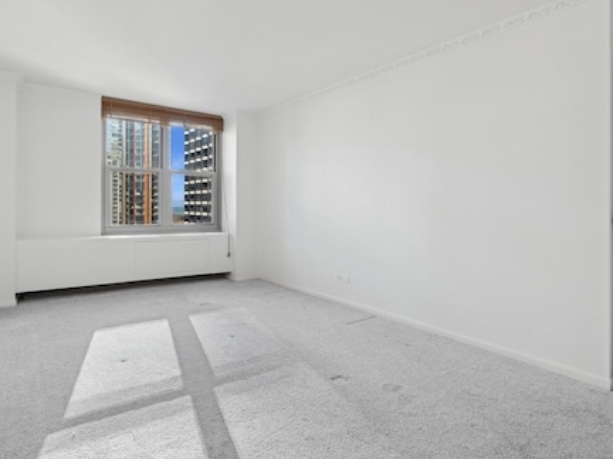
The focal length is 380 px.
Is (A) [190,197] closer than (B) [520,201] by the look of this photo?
No

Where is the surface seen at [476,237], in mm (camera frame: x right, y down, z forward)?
(1290, 48, 3111)

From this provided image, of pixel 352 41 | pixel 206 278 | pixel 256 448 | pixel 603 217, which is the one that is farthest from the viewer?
pixel 206 278

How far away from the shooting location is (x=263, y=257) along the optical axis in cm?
551

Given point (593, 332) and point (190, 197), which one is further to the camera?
point (190, 197)

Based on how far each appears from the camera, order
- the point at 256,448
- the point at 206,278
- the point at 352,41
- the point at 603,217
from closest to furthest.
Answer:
the point at 256,448
the point at 603,217
the point at 352,41
the point at 206,278

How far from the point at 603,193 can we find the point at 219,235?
423 cm

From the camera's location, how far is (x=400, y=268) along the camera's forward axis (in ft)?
12.0

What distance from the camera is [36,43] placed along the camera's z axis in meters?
2.94

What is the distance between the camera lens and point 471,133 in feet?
10.1

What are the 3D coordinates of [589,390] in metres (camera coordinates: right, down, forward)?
(1.66, 0.94, 2.51)

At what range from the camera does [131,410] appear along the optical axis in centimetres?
202

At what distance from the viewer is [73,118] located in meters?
4.37

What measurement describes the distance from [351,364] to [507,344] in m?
1.18

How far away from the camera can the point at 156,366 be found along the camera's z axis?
101 inches

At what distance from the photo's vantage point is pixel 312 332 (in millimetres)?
3373

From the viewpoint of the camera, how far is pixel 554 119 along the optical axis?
2.66 metres

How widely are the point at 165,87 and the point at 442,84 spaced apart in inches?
115

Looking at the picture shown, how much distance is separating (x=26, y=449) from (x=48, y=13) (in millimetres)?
2708

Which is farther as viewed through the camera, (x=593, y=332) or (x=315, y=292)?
(x=315, y=292)

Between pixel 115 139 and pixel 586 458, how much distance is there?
5.28 m

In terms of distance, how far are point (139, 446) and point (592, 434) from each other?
2130 mm

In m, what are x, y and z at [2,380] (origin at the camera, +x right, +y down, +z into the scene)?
(-1.89, 0.93, 2.26)
